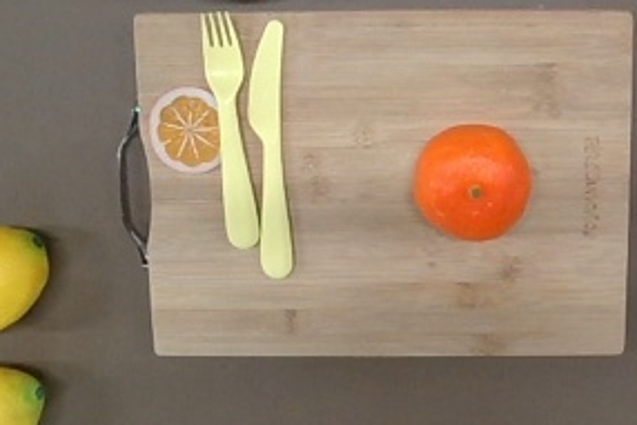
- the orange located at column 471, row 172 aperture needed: 2.8 inches
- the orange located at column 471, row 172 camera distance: 20.6 inches
